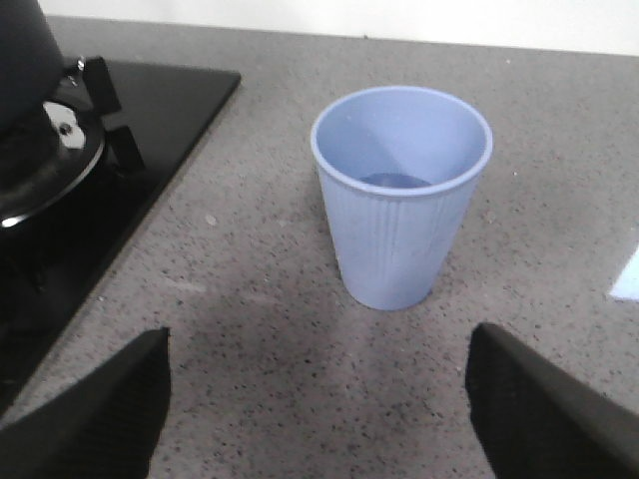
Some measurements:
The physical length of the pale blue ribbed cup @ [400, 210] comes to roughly 11.3 cm.
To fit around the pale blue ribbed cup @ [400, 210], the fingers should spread 7.8 cm.
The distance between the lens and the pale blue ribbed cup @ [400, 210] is 20.8 cm.
